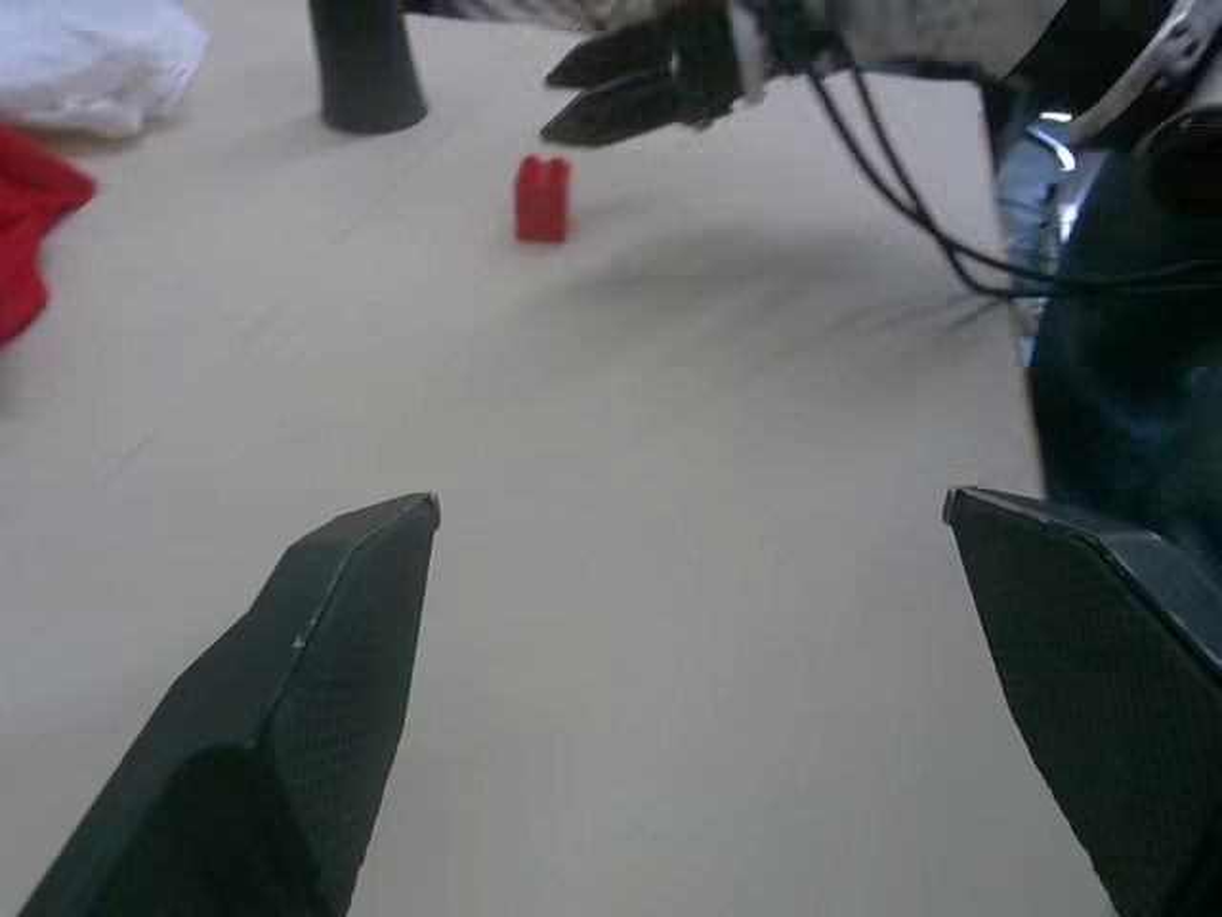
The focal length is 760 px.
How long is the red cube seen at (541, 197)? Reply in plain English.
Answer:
My estimate is 1.9 inches.
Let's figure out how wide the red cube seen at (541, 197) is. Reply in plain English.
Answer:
It's about 1.2 inches across.
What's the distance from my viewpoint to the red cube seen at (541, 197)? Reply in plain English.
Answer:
Somewhere near 16.4 inches.
